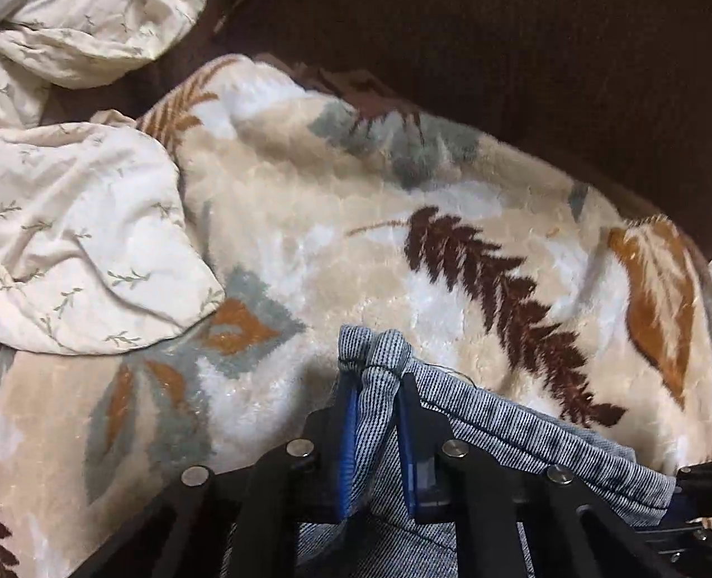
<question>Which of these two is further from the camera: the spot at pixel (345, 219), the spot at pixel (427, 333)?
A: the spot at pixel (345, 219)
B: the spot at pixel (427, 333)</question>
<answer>A</answer>
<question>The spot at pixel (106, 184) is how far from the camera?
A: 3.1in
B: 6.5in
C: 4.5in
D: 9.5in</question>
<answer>B</answer>
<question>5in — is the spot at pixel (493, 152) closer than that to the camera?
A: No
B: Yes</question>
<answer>A</answer>
